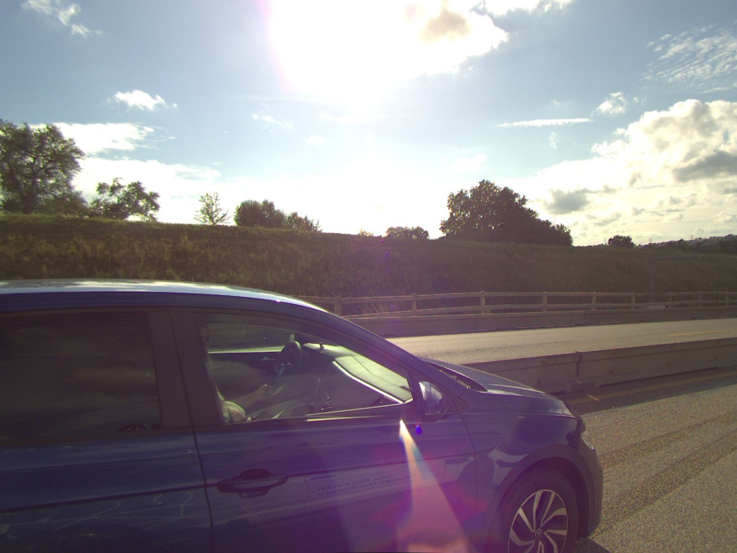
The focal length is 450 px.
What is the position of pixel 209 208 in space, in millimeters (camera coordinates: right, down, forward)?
(-21828, -9016, 63796)

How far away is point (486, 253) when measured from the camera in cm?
6576

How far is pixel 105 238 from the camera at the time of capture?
42.7 metres

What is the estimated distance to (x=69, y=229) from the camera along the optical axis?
42.5 metres

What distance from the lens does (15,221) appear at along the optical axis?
1627 inches

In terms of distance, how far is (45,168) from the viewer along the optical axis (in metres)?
58.7

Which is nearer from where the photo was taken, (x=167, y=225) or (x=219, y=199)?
(x=167, y=225)

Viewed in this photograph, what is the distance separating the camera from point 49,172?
60.4 meters

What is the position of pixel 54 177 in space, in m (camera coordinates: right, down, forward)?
(-40.05, -12.21, 60.04)

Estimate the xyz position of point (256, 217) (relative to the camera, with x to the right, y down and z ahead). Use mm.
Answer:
(-14850, -7510, 61304)

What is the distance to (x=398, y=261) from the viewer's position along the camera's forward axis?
56.4 metres

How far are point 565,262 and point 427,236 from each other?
25578 mm

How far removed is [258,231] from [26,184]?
88.6 ft

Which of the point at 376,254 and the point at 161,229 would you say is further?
the point at 376,254

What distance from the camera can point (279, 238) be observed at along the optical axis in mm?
52479

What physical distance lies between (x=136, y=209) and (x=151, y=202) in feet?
6.96

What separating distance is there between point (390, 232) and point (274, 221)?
67.4 feet

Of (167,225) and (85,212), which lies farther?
(85,212)

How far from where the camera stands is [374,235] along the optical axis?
196 feet

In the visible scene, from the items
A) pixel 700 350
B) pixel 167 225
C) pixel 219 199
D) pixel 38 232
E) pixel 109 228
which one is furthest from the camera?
pixel 219 199

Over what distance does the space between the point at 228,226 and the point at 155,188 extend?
13380 millimetres

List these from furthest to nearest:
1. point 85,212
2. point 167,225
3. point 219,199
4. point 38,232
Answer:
point 219,199 > point 85,212 > point 167,225 > point 38,232

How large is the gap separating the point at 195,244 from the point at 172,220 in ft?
17.7
